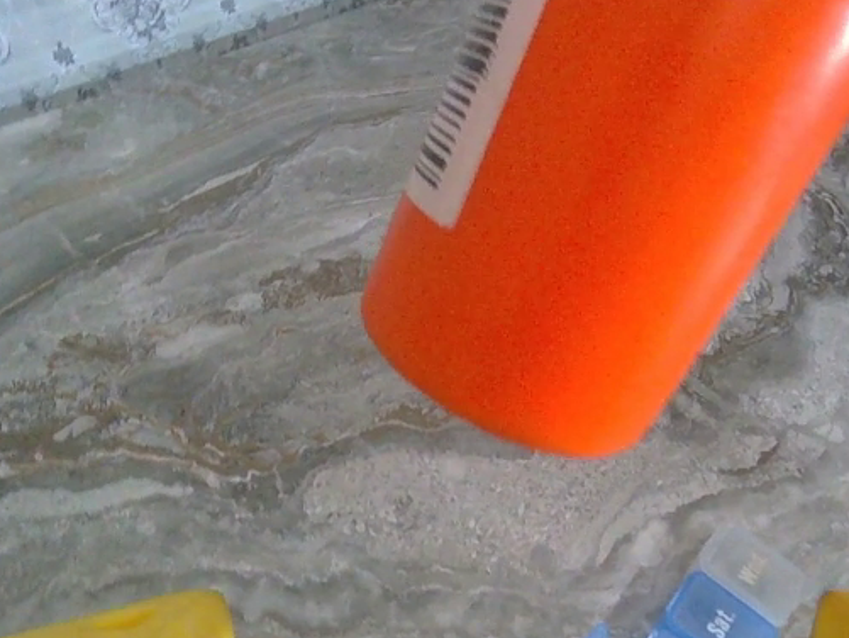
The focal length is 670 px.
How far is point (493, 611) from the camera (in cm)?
26.1
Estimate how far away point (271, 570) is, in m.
0.256
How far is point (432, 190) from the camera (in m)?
0.090
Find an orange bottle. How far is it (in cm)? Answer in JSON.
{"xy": [622, 209], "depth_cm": 8.1}
